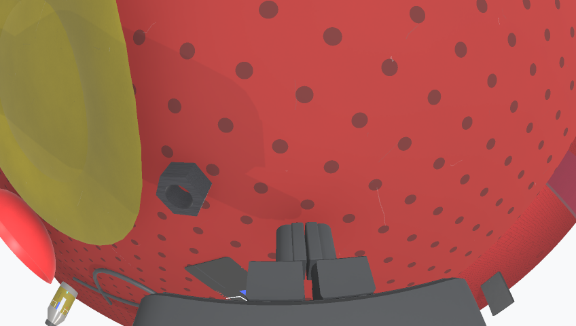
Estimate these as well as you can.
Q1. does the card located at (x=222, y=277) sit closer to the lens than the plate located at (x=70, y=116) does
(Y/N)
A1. N

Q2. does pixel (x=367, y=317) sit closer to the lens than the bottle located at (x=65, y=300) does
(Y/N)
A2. Y

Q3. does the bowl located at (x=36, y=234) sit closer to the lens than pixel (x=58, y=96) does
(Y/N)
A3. N

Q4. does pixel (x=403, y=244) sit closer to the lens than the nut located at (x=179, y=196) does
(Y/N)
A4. N

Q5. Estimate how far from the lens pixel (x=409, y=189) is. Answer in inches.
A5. About 4.7 inches

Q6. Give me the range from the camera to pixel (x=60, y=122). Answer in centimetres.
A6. About 10.0 centimetres

